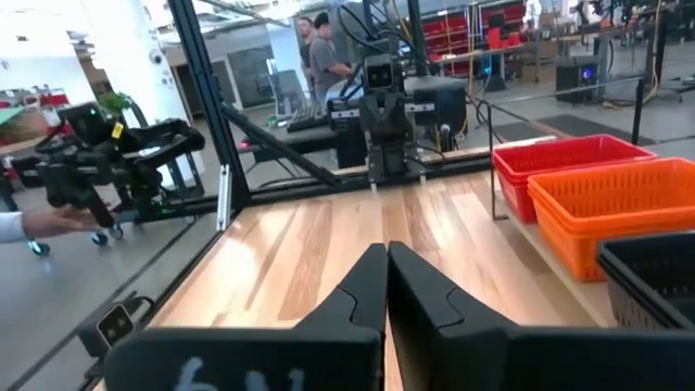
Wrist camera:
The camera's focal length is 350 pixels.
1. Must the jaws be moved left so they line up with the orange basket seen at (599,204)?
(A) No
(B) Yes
(A)
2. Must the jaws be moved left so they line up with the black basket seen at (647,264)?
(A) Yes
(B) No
(B)
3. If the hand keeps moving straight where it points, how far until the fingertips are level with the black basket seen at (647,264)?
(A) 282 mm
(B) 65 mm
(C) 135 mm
(C)
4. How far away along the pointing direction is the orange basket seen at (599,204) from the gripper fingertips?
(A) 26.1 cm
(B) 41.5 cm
(A)
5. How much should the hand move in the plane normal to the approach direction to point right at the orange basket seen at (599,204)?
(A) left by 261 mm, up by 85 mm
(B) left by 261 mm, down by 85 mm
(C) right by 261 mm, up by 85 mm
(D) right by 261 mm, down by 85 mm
(D)
